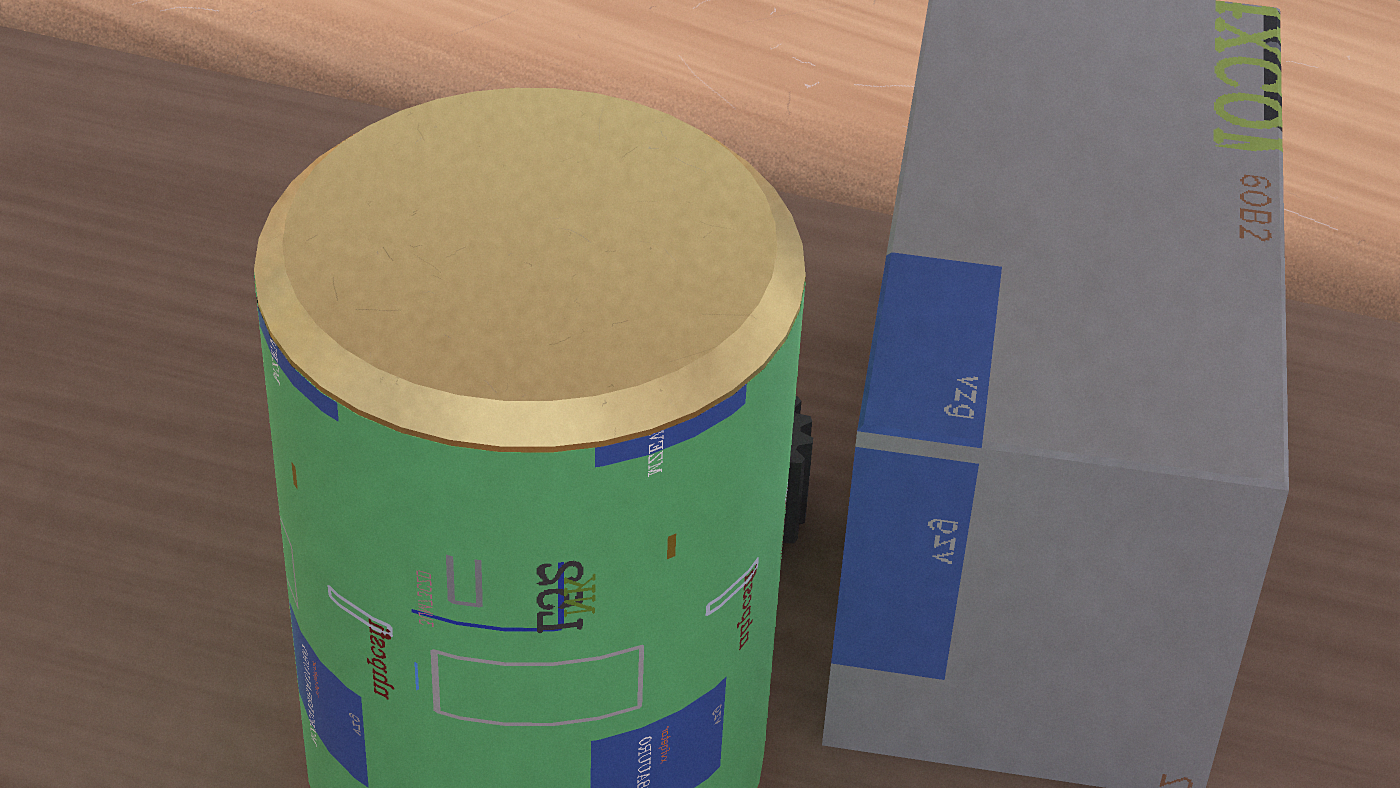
Let me know the depth of the can at pixel [531, 445]. [cm] Digits only.
Answer:
31.2
distance the can at pixel [531, 445] and the box at pixel [1071, 395]
[cm] Digits only.
Answer:
9.6
Does the spot at [99, 246] appear closer to the camera than the spot at [426, 578] in this picture?
Answer:
no
Compute the depth of the box at pixel [1071, 395] in camera coordinates. [cm] Digits only.
Answer:
37.1
Range to the spot at [501, 521] (cm)? Digits only.
Answer:
32.1
The spot at [634, 257] or the spot at [1322, 150]: which one is farther away from the camera?
Answer:
spot at [1322, 150]
Work out how far the spot at [212, 701] is from the camera's viewpoint. [cm] Digits only.
Answer:
41.7
